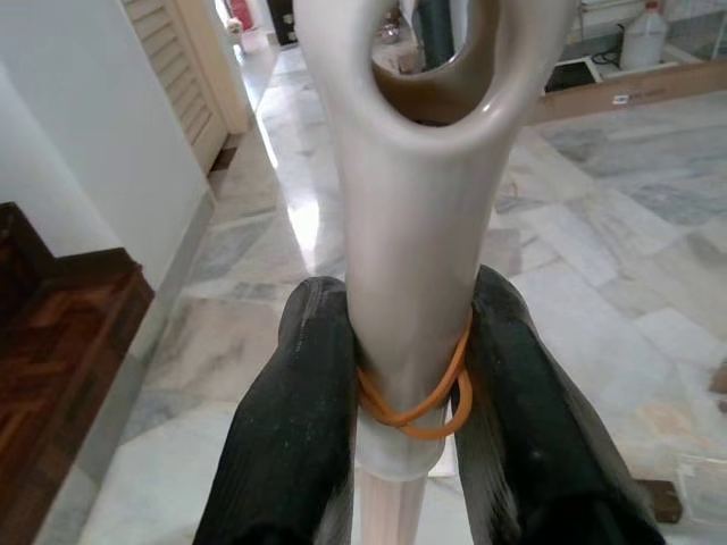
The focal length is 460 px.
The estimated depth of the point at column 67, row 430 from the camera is 87.9 cm.
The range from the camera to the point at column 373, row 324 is 7.2 cm.
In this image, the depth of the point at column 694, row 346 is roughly 92.8 cm.
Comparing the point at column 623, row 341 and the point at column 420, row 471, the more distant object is the point at column 623, row 341.
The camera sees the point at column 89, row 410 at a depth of 93.9 cm.
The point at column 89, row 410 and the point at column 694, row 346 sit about 122.4 cm from each other.
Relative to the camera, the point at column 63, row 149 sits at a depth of 99.5 cm.
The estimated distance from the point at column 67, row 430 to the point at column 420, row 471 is 99.8 cm.
